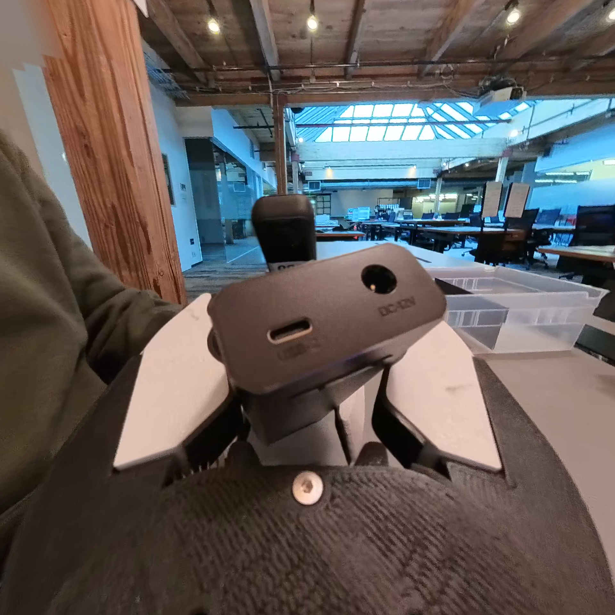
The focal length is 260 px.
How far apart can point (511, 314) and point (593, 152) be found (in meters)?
7.590

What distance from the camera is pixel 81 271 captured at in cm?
31.7

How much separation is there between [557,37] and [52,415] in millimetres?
6476

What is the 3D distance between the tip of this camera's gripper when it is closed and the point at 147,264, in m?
0.796

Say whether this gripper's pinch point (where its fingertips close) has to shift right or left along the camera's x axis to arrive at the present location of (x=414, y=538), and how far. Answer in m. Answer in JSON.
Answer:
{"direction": "right", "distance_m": 0.018}

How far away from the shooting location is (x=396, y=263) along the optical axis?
62mm

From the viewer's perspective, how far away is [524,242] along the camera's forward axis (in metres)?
3.201

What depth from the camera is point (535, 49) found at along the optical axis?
3.898 metres

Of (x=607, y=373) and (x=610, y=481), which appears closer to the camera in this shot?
(x=610, y=481)

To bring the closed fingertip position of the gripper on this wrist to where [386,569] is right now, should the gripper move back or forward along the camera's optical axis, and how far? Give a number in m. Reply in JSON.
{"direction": "back", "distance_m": 0.104}

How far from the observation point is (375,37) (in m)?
3.766

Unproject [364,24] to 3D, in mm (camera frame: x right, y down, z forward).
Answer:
(777, -3851, 3507)

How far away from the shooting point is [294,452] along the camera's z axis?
238 mm

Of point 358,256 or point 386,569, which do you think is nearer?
point 386,569

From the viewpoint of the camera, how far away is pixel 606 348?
42.3 cm

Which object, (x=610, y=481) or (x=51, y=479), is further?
(x=610, y=481)

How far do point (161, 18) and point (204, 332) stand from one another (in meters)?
4.949

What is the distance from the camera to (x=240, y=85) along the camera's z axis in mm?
4370

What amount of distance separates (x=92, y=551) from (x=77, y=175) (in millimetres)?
950

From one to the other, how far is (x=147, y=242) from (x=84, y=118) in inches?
12.50

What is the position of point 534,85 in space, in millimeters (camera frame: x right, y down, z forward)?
(3726, -3652, 4236)

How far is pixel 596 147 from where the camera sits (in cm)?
493.5

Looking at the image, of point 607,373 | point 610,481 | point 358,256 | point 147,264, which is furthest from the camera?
point 147,264

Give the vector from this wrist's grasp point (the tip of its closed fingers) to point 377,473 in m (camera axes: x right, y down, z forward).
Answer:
(0.014, 0.041, -0.092)

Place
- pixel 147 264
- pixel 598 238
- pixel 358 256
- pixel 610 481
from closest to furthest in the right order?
pixel 358 256 < pixel 610 481 < pixel 147 264 < pixel 598 238

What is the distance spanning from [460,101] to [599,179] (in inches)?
121.73

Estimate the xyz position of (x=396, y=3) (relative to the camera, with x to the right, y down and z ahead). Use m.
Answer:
(1.109, -3.781, 3.207)
